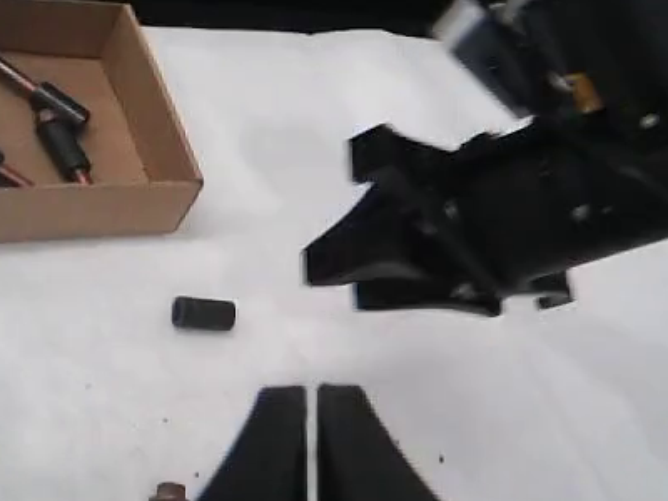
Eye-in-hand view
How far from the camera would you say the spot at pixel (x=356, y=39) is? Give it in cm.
74.7cm.
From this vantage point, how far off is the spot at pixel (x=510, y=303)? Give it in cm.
62.9cm.
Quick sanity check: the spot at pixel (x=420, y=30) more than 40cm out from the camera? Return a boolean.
True
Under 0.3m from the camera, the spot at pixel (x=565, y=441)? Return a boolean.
False
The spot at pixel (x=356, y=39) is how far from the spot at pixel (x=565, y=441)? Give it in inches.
15.4in.
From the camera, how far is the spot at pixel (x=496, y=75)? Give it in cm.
30.6cm.
